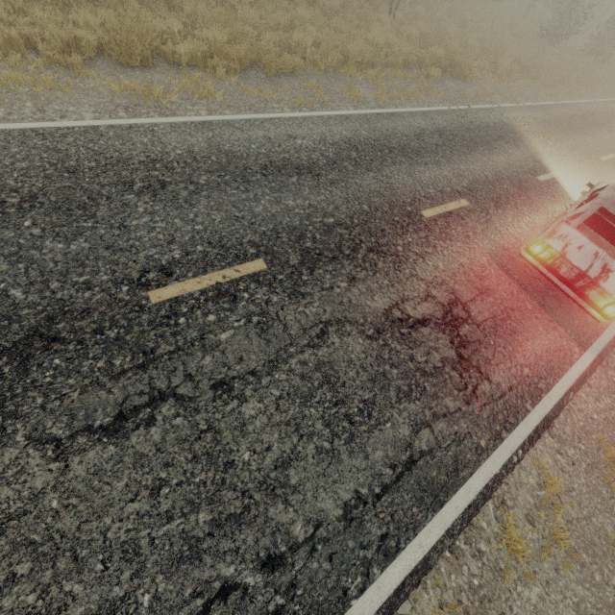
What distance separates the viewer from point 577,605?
3314 mm

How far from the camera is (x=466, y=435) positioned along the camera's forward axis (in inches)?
150

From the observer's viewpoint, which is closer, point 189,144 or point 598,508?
point 598,508

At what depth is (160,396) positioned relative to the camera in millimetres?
3033

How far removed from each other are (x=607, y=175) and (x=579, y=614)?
12.3 meters

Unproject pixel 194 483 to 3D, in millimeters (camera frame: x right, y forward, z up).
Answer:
(-1013, 2760, -1583)

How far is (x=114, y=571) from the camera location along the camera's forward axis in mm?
2346

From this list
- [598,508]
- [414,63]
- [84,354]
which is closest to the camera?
[84,354]

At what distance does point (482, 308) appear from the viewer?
5039 mm

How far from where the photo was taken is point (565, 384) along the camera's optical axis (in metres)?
4.77

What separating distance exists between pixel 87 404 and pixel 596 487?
20.5 feet

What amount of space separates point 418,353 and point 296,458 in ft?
7.11

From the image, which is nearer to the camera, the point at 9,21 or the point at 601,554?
the point at 601,554

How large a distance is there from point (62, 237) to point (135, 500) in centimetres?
303

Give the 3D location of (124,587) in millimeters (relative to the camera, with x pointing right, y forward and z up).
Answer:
(-1380, 2318, -2112)

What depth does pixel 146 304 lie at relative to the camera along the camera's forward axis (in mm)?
3475

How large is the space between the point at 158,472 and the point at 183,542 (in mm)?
594

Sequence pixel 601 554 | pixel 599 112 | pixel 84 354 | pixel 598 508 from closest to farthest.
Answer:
pixel 84 354
pixel 601 554
pixel 598 508
pixel 599 112

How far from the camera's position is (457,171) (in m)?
7.30

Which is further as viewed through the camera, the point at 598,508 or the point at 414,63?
the point at 414,63

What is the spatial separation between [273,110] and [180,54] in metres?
2.43

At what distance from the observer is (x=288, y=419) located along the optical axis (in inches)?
129

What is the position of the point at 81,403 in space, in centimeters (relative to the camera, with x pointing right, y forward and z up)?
(-208, 282, -88)
